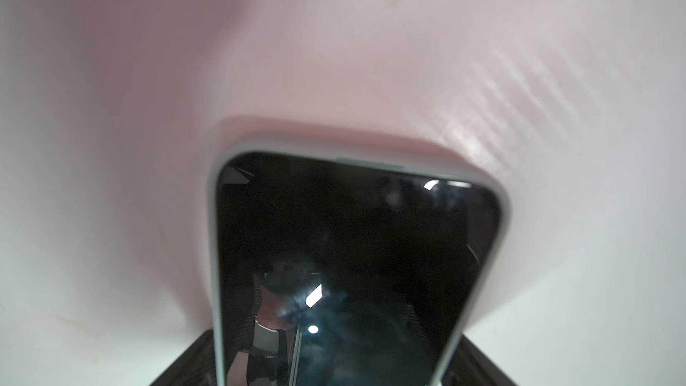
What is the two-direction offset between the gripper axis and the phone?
right: 0.1 inches / up: 0.6 inches
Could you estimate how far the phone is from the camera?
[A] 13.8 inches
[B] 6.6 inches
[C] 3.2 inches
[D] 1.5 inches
C
